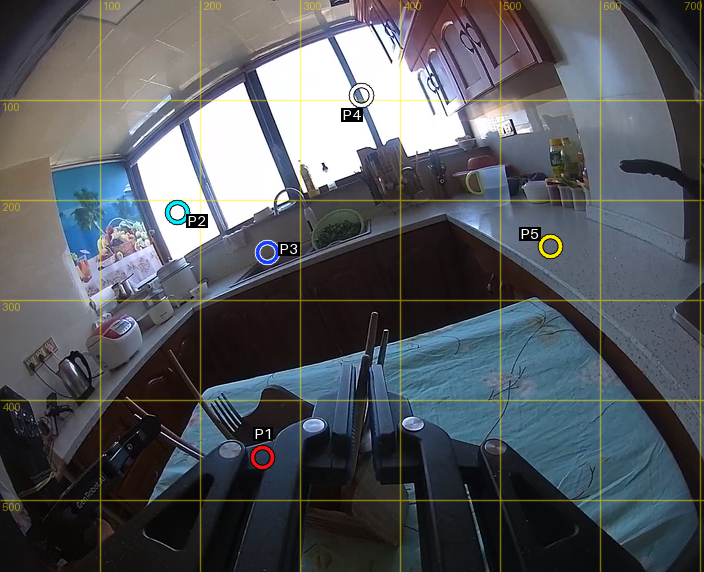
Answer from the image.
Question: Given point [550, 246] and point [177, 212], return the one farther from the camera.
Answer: It would be point [177, 212].

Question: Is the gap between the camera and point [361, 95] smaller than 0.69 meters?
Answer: no

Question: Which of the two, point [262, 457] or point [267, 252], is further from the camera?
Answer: That's point [267, 252].

